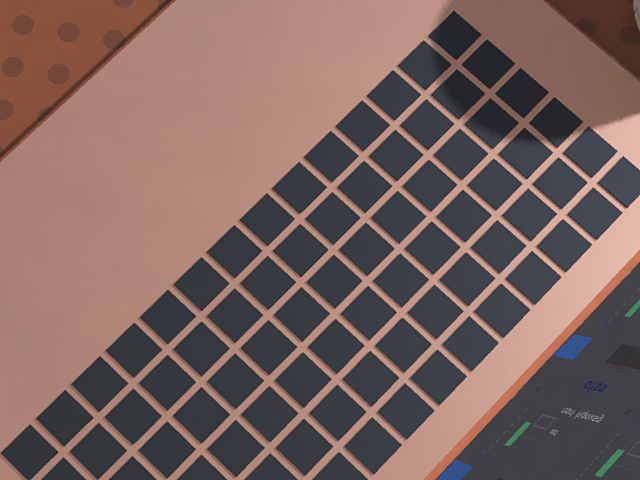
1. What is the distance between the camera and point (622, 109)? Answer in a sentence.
In this image, the depth of point (622, 109) is roughly 0.685 m.
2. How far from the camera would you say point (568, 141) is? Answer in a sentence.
In camera coordinates, point (568, 141) has a depth of 0.680 m.
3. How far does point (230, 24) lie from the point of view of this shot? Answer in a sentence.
Seen from the camera, point (230, 24) lies at a depth of 0.695 m.
